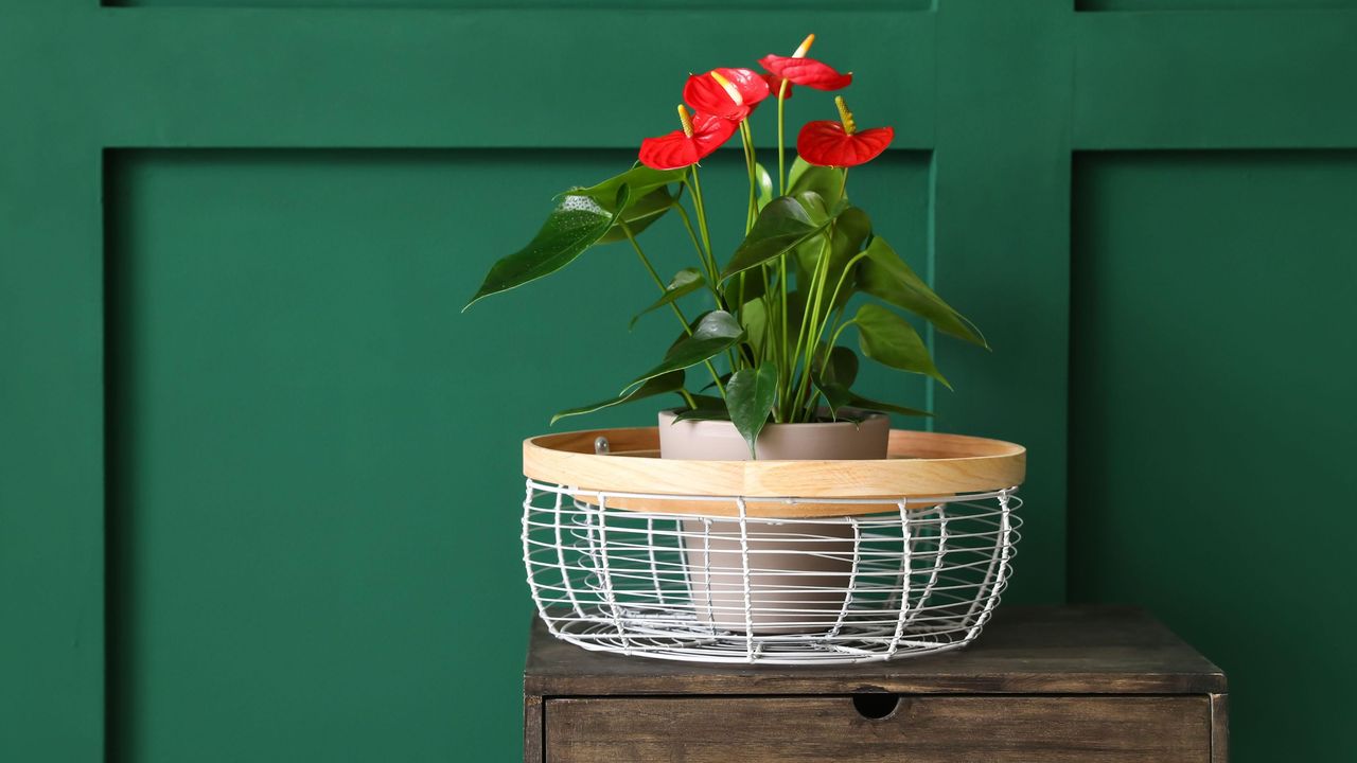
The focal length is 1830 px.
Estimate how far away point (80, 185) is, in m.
1.315
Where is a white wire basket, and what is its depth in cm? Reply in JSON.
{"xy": [771, 550], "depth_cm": 107.4}
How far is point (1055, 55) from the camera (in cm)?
132.6
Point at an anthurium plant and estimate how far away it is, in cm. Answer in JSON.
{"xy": [769, 271], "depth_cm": 114.5}
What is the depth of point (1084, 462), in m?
1.361
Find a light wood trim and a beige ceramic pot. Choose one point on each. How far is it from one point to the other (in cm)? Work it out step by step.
Light wood trim: at (771, 479), depth ≈ 103.1 cm
Beige ceramic pot: at (771, 539), depth ≈ 103.9 cm
Gap across the image ≈ 3.4 cm
Depth gap = 103.9 - 103.1 = 0.8 cm
Straight-line distance = √(gap across the image² + depth gap²) = √(3.4² + 0.8²) = 3.5 cm
